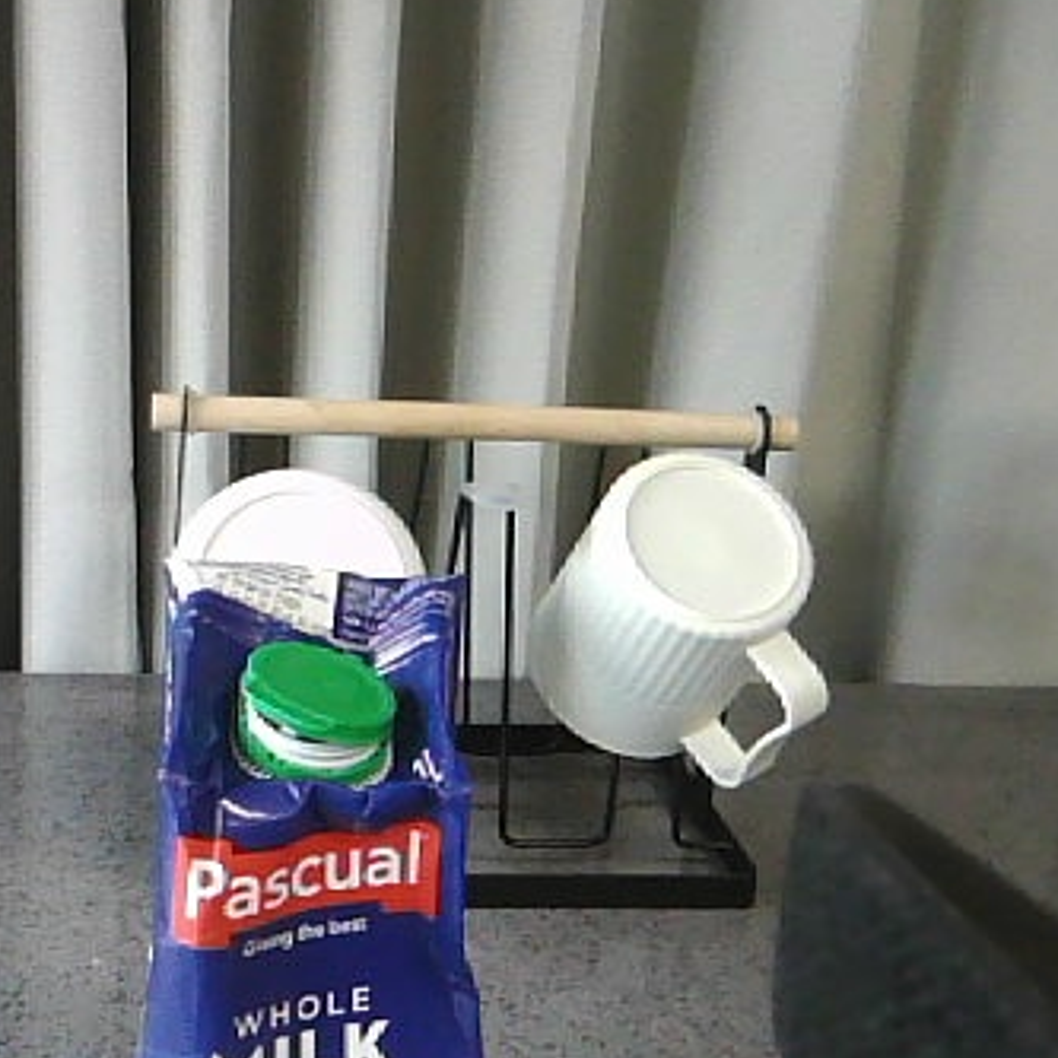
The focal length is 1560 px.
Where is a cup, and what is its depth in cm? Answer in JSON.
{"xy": [678, 592], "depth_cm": 52.9}
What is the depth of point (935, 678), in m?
0.830
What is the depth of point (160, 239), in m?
0.703
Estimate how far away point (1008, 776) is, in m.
0.723
